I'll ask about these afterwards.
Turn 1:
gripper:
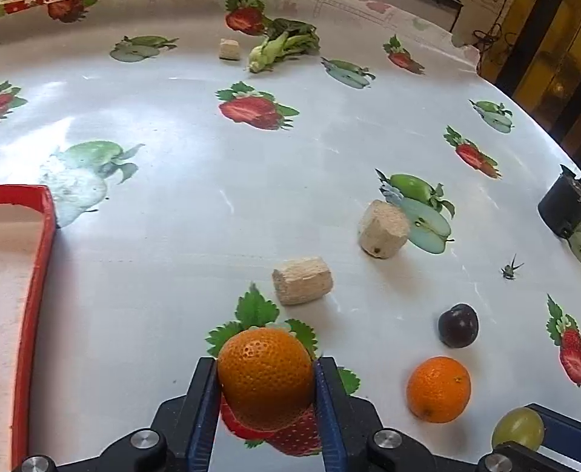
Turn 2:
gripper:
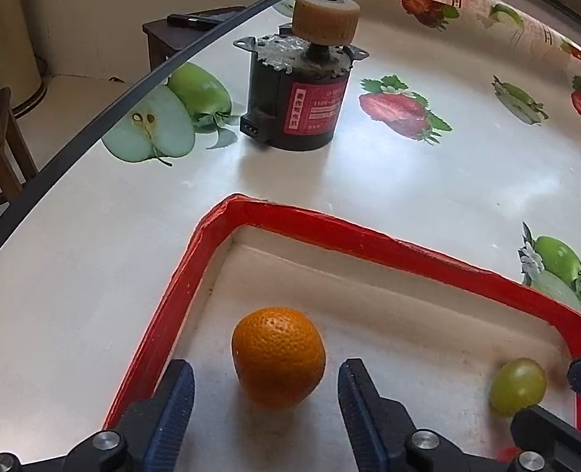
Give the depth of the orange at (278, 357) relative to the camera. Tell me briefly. 109 mm or so.
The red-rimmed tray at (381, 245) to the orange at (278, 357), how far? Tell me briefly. Straight line: 68 mm.
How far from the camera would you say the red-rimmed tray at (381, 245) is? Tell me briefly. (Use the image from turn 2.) Its depth is about 152 mm.
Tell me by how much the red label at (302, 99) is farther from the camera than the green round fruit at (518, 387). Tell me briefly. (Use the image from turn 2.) Looks like 65 mm.
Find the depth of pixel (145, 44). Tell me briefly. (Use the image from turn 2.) Somewhere near 1358 mm.
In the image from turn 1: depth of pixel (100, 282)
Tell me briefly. Estimated at 185 mm.
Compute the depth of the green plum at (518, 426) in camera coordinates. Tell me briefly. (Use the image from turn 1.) The green plum at (518, 426) sits about 127 mm away.
